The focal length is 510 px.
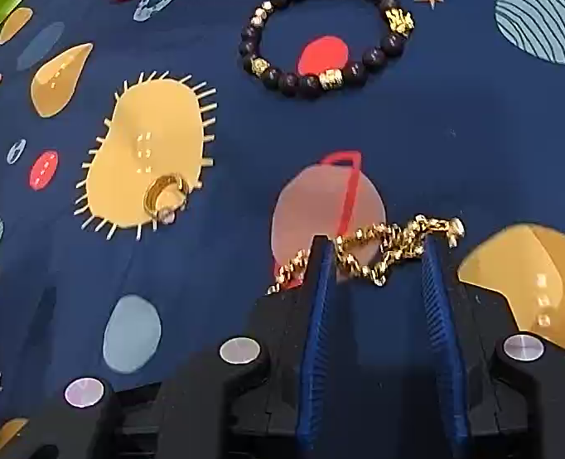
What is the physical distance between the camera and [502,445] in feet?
0.223

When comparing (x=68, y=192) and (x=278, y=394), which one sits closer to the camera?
(x=278, y=394)

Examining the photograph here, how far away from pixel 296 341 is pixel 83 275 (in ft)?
0.382

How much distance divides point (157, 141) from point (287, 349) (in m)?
0.122

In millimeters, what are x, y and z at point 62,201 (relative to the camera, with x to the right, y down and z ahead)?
(-93, -8, 202)

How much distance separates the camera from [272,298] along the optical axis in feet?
0.335

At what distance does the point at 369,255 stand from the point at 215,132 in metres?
0.076

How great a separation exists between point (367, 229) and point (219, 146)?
2.54 inches

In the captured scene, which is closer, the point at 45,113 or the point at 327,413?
the point at 327,413

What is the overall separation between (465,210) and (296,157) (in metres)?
0.056

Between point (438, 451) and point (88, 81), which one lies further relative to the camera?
point (88, 81)

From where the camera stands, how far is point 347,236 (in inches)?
5.50

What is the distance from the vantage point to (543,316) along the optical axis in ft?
0.352

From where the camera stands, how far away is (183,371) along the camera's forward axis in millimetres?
80

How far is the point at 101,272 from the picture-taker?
0.174 metres

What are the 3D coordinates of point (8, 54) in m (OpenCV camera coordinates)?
(-0.197, -0.109, 0.308)

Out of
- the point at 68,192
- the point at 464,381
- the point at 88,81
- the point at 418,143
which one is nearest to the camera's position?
the point at 464,381

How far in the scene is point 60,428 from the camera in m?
0.070

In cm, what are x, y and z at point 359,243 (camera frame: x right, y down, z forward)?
(2.0, 0.4, 13.7)

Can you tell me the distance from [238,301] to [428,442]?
6.5 cm

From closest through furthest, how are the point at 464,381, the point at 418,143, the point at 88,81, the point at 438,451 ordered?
the point at 464,381
the point at 438,451
the point at 418,143
the point at 88,81

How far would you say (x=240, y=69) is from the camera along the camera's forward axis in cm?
18.9

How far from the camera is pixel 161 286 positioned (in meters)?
0.161
